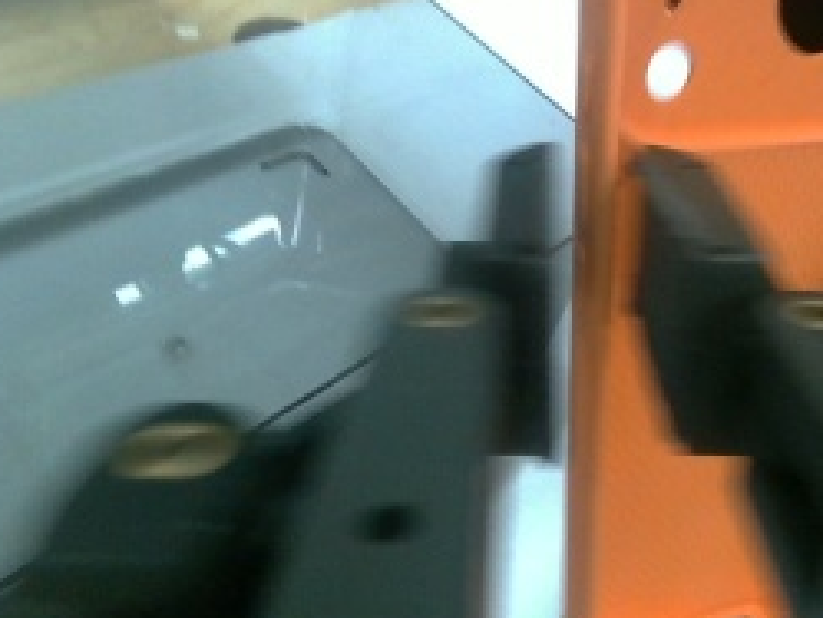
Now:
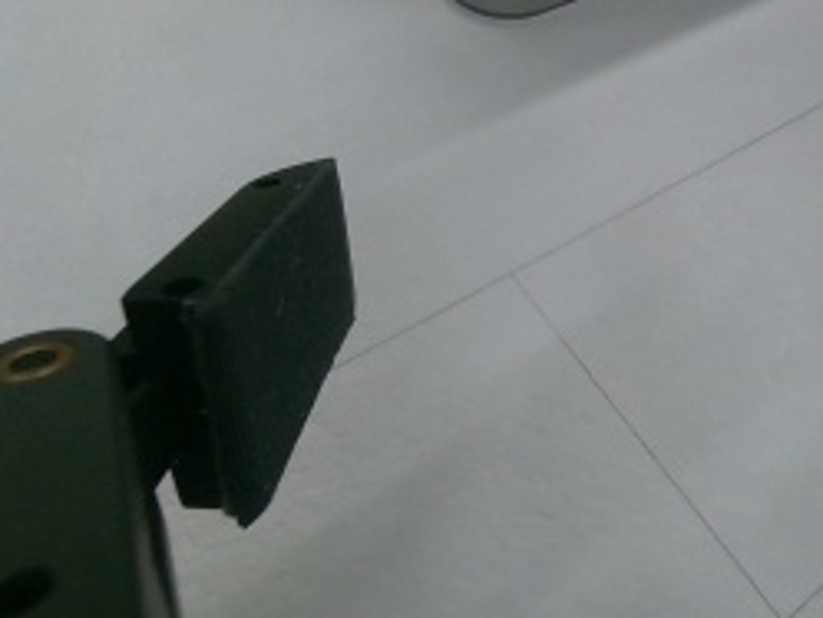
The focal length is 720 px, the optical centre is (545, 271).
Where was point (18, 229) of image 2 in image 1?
out of view
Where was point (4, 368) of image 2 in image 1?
on the gripper
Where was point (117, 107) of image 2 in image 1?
out of view
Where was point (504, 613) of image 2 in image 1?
out of view
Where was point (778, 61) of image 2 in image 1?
out of view
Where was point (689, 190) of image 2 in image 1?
out of view
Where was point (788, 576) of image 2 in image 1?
out of view
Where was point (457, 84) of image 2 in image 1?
out of view
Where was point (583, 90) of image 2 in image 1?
out of view
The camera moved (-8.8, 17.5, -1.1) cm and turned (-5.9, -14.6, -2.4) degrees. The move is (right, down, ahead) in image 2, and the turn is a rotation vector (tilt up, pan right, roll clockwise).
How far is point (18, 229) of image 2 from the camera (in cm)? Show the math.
In image 1: out of view, so can't triangulate
Estimated depth ≈ 16.5 cm
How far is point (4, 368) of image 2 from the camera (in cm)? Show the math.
In image 1: it moves with the camera, so can't triangulate
Estimated depth ≈ 7.1 cm
